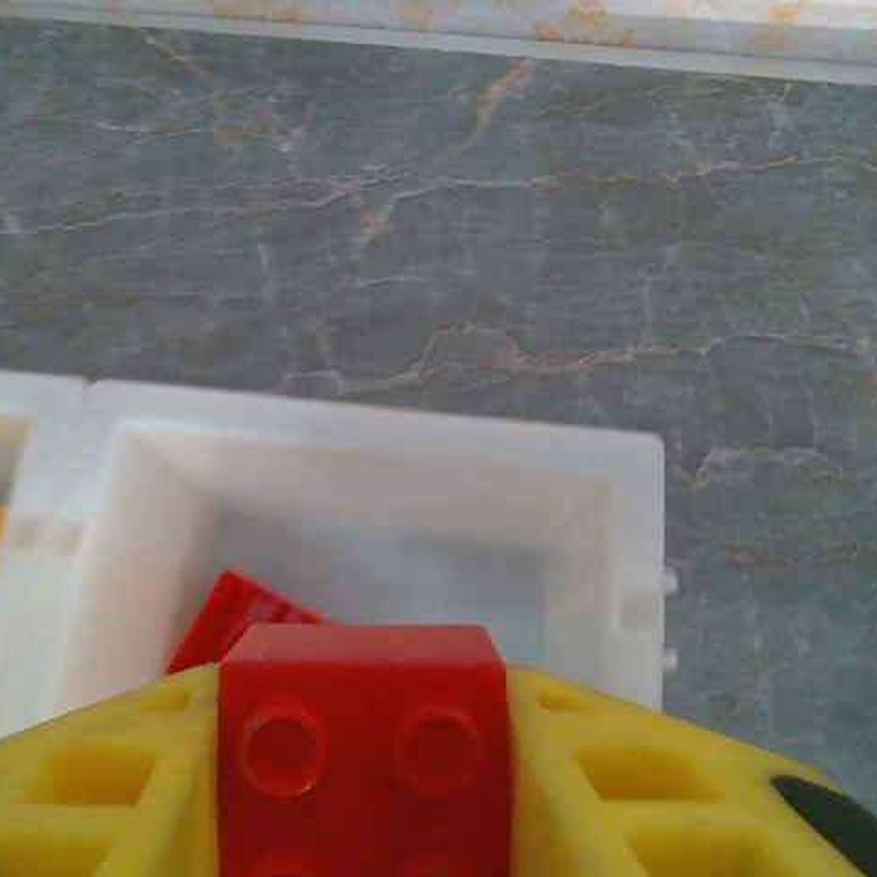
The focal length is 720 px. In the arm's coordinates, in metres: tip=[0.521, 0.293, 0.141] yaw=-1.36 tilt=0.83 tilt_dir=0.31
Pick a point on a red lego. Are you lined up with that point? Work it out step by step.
Red lego: at (366, 735)
Where the gripper would land if lowered straight down: (370, 701)
Error right in the image ≈ 0.001 m
Error up in the image ≈ -0.003 m
Image right, in the arm's axes = (cos(yaw), sin(yaw)) = (cos(-1.36), sin(-1.36)) = (0.209, -0.978)
Image up, in the arm's axes = (-sin(yaw), cos(yaw)) = (0.978, 0.209)
Move = error right × image right + error up × image up = 0.001 × (0.209, -0.978) + (-0.003) × (0.978, 0.209) = (-0.003, -0.002) m
Target = tip + move = (0.521, 0.293) + (-0.003, -0.002) = (0.518, 0.291) m
Distance to move = √((-0.003)² + (-0.002)²) = 0.004 m
Lined up (within 0.02 m)? 0.004 < 0.02, so yes
